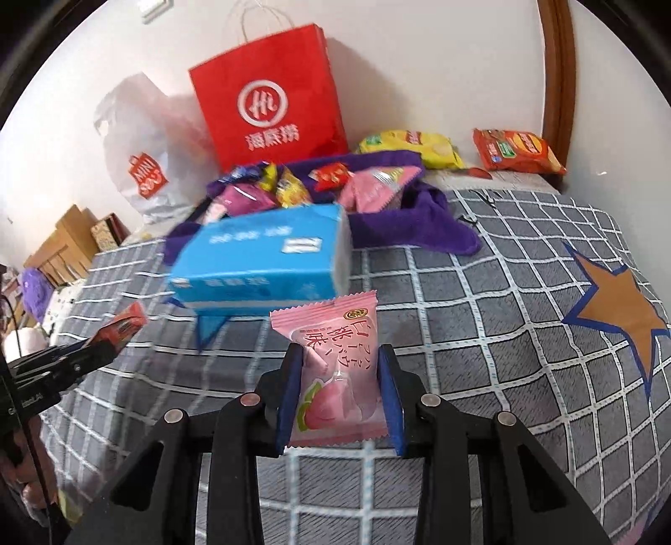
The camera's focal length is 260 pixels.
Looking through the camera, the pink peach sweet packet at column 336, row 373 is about 9.9 cm away.
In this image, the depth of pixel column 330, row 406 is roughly 9.3 cm.
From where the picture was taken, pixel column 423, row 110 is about 40.4 cm away.
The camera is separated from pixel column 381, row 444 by 12.5 cm.
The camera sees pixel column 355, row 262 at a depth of 24.7 cm.
